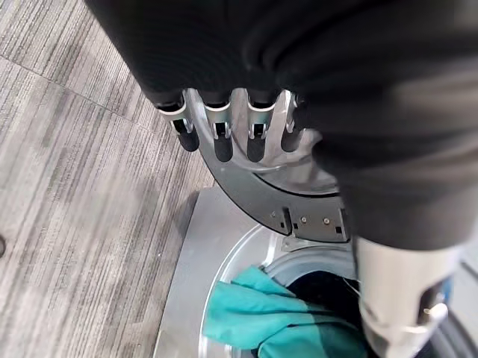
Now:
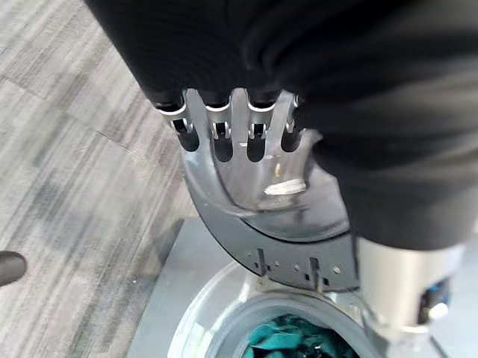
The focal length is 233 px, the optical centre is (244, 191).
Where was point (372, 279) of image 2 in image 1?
on the gripper
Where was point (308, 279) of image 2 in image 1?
[339, 232]
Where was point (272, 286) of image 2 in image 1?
[300, 245]
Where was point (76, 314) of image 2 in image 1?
[109, 288]
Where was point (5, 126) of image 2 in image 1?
[7, 107]
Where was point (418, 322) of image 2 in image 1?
on the gripper
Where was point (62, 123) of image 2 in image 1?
[63, 99]
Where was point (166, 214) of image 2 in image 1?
[180, 187]
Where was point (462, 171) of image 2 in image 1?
on the gripper
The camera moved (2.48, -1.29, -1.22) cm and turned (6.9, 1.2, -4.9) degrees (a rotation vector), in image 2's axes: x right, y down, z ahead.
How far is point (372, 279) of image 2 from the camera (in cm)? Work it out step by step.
Match in image 1: it moves with the camera, so can't triangulate
Depth by eye ≈ 7.8 cm
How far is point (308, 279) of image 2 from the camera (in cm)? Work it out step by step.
Match in image 1: (339, 232)
Lens distortion: small
Corrected for the turn = (339, 232) rotated by (-6.9, -1.2, 4.9) degrees = (331, 269)
Shift in x = 331 - 308 = 23 px
Pixels from centre = 331 - 244 = 87 px
Depth = (focal length * move right - pixels from centre * move ahead) / shift = (233 * 2.48 - 87 * (-1.22)) / 23 = (577.84 - (-106.14)) / 23 = 683.98 / 23 = 29.7 cm
